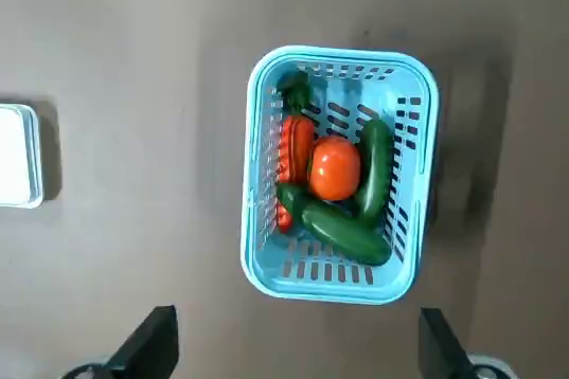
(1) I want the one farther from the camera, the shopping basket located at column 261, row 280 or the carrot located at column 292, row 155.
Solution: the carrot
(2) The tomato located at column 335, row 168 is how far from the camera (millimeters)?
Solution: about 513 millimeters
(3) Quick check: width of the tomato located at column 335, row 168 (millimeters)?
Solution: about 64 millimeters
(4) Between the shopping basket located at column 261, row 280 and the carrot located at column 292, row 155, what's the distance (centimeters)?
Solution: about 17.0 centimeters
